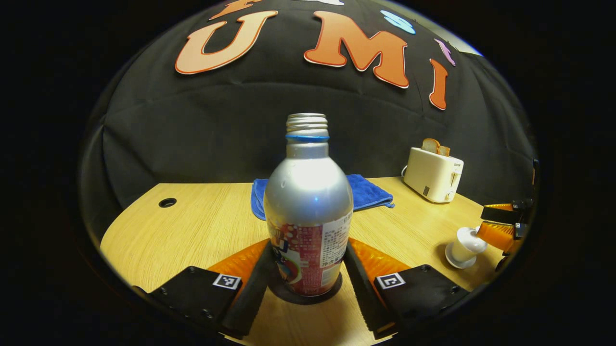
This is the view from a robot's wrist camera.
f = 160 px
Work out how far the surface at x=224, y=162 is from the surface at x=409, y=91. I need it in centimeters. No need to be exact. Reply in plain English. The real-world distance between the surface at x=224, y=162 and the surface at x=409, y=91 is approximately 64 cm.
Estimate depth: the surface at x=422, y=163. I need it in centimeters. No need to be exact. Reply in plain English. From the viewpoint of this photo, the surface at x=422, y=163 is 36 cm away.
Would you say the surface at x=409, y=91 lies more than 69 cm from where the camera is? Answer yes or no. No.
